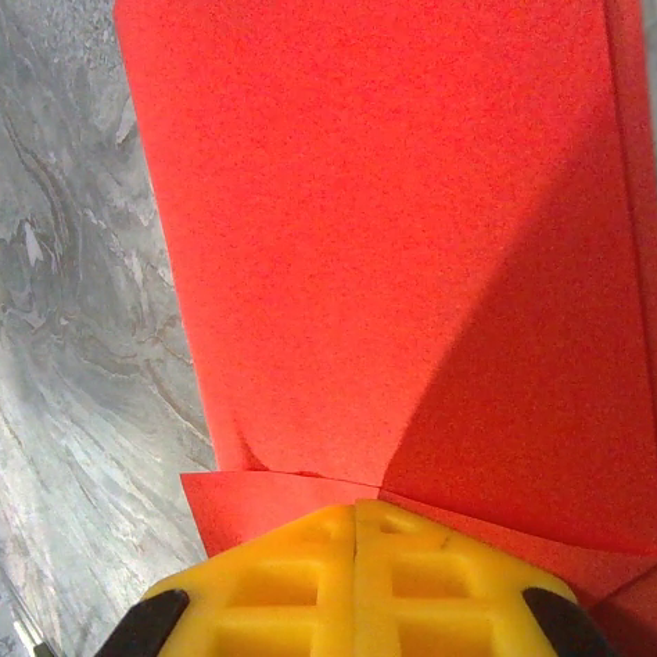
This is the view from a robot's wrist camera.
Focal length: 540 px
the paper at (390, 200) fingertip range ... 0.06 metres.
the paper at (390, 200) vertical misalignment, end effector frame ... Up 0.06 metres.
